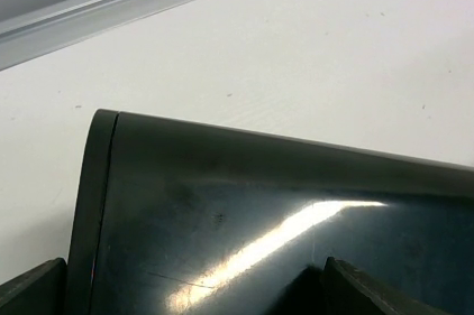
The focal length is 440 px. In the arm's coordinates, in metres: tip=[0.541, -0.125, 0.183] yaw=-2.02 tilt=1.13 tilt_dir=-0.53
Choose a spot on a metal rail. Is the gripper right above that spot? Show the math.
Metal rail: at (76, 26)
Spot straight below the gripper: (194, 271)
Gap right in the image ≈ -0.073 m
Gap up in the image ≈ 0.210 m
Image right, in the arm's axes = (cos(yaw), sin(yaw)) = (cos(-2.02), sin(-2.02)) = (-0.434, -0.901)
Image up, in the arm's axes = (-sin(yaw), cos(yaw)) = (0.901, -0.434)
Move = gap right · image right + gap up · image up = -0.073 · (-0.434, -0.901) + 0.210 · (0.901, -0.434) = (0.221, -0.025) m
New position = tip + move = (0.541, -0.125) + (0.221, -0.025) = (0.762, -0.150) m
Distance to move = √(0.221² + (-0.025)²) = 0.222 m
Lined up (within 0.02 m)? 0.222 ≥ 0.02, so no
